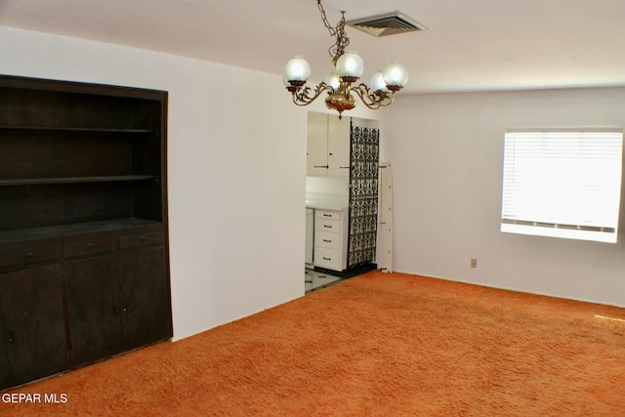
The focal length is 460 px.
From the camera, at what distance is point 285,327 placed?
4.45 meters

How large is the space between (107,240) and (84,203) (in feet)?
1.59

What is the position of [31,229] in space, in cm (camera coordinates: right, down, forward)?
(-212, 15, 350)

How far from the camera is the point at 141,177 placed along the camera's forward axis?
12.5ft

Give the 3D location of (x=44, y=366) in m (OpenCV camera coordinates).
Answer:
(-1.91, 1.13, 3.30)

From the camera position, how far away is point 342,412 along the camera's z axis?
2.99 m

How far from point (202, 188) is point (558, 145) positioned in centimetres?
408

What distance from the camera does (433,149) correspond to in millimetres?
6324

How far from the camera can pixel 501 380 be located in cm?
347

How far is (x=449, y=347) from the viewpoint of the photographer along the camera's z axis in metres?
4.06

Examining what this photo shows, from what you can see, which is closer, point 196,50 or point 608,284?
point 196,50

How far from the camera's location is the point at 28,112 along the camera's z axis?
3.44 meters

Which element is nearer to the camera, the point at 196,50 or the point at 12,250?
the point at 12,250

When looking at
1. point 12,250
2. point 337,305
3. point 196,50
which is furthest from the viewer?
point 337,305

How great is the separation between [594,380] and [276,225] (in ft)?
10.3

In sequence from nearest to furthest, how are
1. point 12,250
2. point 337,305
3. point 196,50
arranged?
point 12,250
point 196,50
point 337,305

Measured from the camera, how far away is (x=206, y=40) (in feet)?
10.9

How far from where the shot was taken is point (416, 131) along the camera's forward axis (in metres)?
6.43

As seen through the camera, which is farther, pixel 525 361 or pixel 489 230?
pixel 489 230

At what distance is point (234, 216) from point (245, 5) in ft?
7.97

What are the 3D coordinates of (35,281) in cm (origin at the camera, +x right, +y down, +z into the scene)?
(-193, 51, 322)

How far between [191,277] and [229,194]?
855 millimetres

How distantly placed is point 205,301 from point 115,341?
89cm
